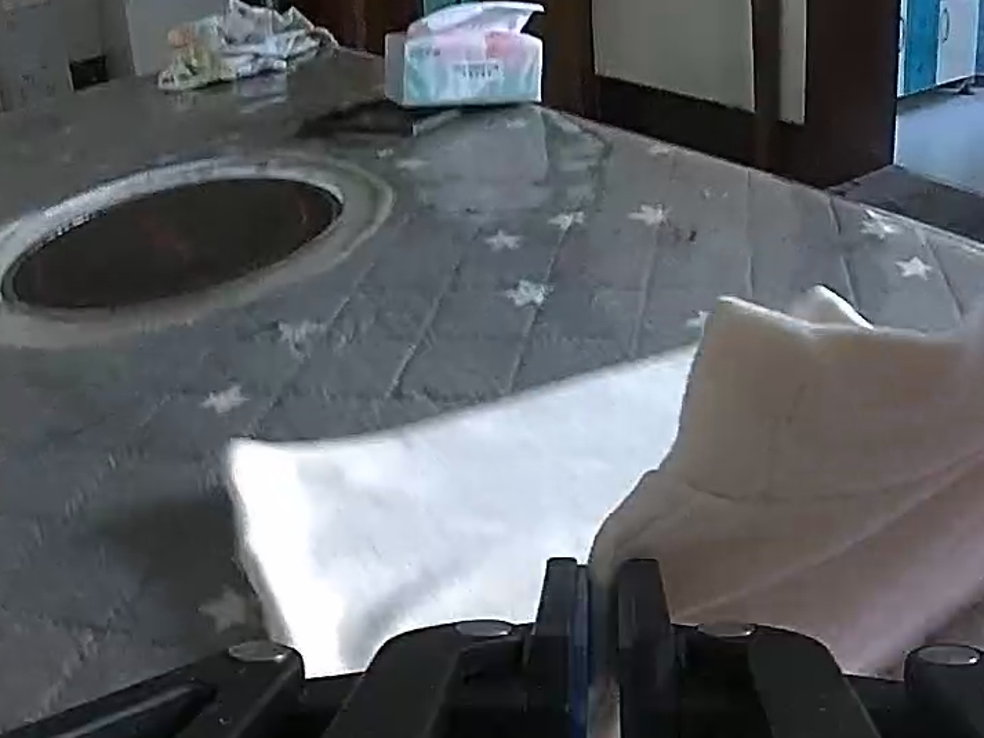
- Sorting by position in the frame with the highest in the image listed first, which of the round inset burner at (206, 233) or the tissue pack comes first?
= the tissue pack
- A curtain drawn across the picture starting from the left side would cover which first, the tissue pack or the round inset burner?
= the round inset burner
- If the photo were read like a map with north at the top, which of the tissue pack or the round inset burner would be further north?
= the tissue pack
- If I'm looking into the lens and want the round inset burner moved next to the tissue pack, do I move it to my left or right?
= left
